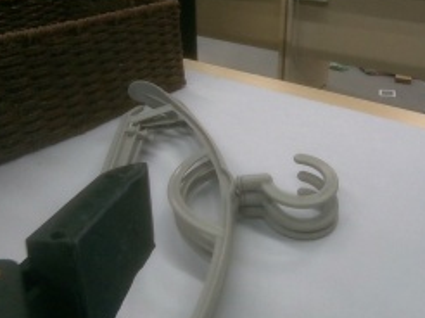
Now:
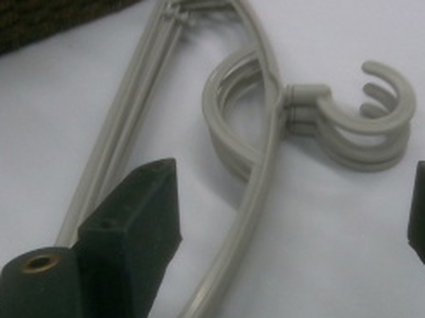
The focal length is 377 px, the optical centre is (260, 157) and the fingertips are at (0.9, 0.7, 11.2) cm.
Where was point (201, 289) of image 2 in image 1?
out of view
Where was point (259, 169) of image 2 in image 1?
[221, 240]
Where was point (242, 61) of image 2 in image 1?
[197, 162]
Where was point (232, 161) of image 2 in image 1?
[197, 239]
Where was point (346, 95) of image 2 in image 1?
[285, 183]
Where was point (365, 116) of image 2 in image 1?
[301, 195]
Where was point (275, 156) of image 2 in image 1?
[233, 234]
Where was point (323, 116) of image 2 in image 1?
[268, 198]
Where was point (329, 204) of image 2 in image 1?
[282, 269]
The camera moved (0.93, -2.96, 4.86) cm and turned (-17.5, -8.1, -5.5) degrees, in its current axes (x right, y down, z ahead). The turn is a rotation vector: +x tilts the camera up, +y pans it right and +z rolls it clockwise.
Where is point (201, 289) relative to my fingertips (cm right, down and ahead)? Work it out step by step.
Match in image 1: out of view, so can't triangulate
Estimated depth ≈ 18.4 cm
Right of the camera = (x - centre x) * depth / focal length = (201 - 260) * 18.4 / 377 = -2.9 cm
Down from the camera = (y - centre y) * depth / focal length = (289 - 157) * 18.4 / 377 = 6.4 cm
Offset = (right, down, depth) - fingertips = (-2.9, 6.4, 18.4) - (0.9, 0.7, 11.2) = (-3.8, 5.7, 7.2) cm
Between the fingers? no
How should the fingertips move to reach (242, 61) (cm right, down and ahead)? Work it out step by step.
Match in image 1: (197, 162)
Lens distortion: small
With the camera's turn undone = (197, 162) rotated by (17.5, 8.1, 5.5) degrees = (255, 41)
Shift in y = 41 - 61 = -20 px
Pixels from centre = 41 - 157 = -116 px
Depth = (focal length * move down - pixels from centre * move ahead) / shift = (377 * (-2.96) - (-116) * 4.86) / (-20) = (-1115.92 - (-563.76)) / (-20) = -552.16 / (-20) = 27.6 cm
Right of the camera = (x - centre x) * depth / focal length = (242 - 260) * 27.6 / 377 = -1.3 cm
Down from the camera = (y - centre y) * depth / focal length = (61 - 157) * 27.6 / 377 = -7.0 cm
Offset = (right, down, depth) - fingertips = (-1.3, -7.0, 27.6) - (0.9, 0.7, 11.2) = (-2.2, -7.7, 16.4) cm
Between the fingers? no
